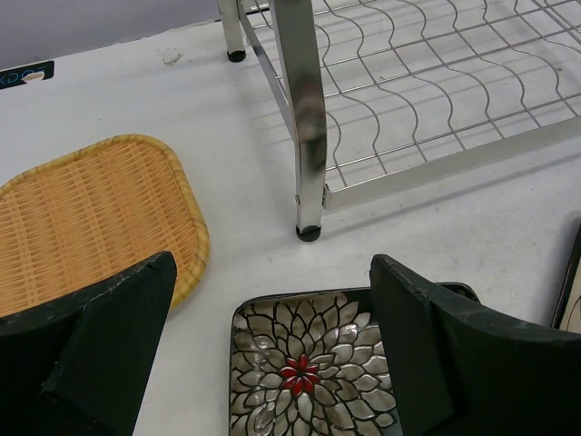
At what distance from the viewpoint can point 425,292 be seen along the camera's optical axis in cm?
9.8

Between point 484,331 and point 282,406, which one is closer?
point 484,331

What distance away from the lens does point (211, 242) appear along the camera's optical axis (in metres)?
0.339

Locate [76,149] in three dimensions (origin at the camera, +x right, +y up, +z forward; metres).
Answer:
(-0.233, 0.081, 0.398)

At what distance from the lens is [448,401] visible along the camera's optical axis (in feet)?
0.256

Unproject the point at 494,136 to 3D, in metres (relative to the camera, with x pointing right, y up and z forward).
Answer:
(0.225, 0.090, 0.376)

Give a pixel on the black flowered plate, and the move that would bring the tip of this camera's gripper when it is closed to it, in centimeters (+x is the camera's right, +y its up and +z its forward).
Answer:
(300, 382), offset (1.7, -10.3, 11.3)

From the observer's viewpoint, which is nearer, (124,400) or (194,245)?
(124,400)

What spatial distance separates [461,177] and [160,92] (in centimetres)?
35.6

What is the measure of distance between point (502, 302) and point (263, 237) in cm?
21.6

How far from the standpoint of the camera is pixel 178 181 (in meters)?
0.344

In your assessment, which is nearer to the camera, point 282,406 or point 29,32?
point 282,406

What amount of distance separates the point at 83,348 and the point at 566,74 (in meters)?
0.537

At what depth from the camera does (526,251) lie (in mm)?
320

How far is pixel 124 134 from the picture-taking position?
0.368 metres

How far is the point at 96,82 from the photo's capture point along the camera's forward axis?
0.444 m

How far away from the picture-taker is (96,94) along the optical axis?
1.427ft

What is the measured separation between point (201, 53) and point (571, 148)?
43.9 cm
